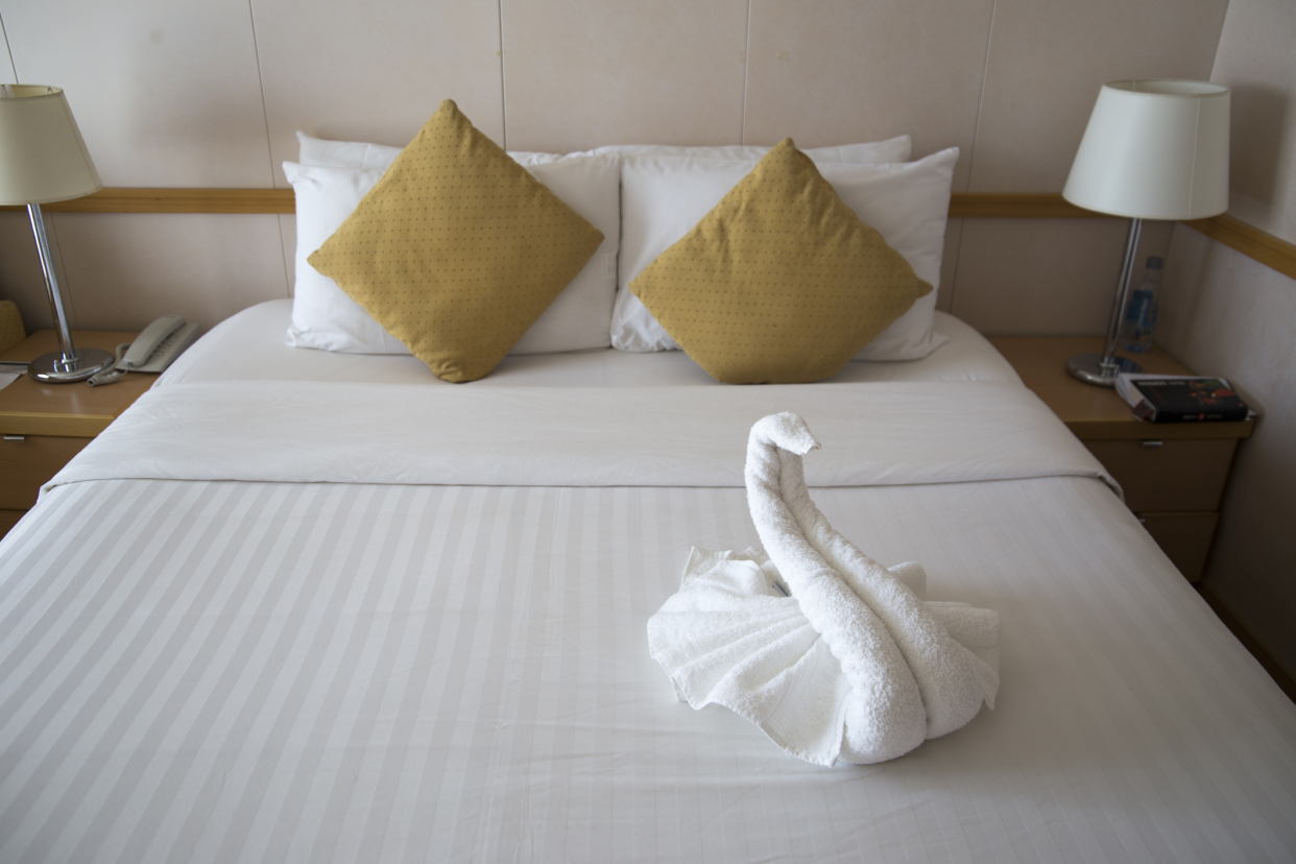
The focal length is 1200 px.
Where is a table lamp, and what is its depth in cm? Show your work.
Location: (1150, 175)
Opposite edges: (1087, 382), (1178, 81)
Span in pixels = sqrt((1178 - 1087)^2 + (382 - 81)^2) = 314 px
Actual span: about 57.0 cm
Distance = focal length * actual span / span in pixels = 1200 * 57.0 / 314 = 217.8 cm
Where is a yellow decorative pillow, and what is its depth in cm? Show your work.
Location: (777, 279)
Opposite edges: (641, 300), (903, 258)
Span in pixels = sqrt((903 - 641)^2 + (300 - 258)^2) = 265 px
Actual span: about 48.1 cm
Distance = focal length * actual span / span in pixels = 1200 * 48.1 / 265 = 217.8 cm
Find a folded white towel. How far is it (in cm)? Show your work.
Location: (822, 631)
Opposite edges: (695, 551), (957, 727)
Span in pixels = sqrt((957 - 695)^2 + (727 - 551)^2) = 316 px
Actual span: about 38.2 cm
Distance = focal length * actual span / span in pixels = 1200 * 38.2 / 316 = 145.1 cm
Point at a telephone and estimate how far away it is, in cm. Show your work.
Location: (150, 349)
Opposite edges: (90, 384), (198, 324)
Span in pixels = sqrt((198 - 90)^2 + (384 - 324)^2) = 124 px
Actual span: about 25.1 cm
Distance = focal length * actual span / span in pixels = 1200 * 25.1 / 124 = 242.9 cm
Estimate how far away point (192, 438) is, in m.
1.898
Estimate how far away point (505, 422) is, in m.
1.964
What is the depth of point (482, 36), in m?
2.381
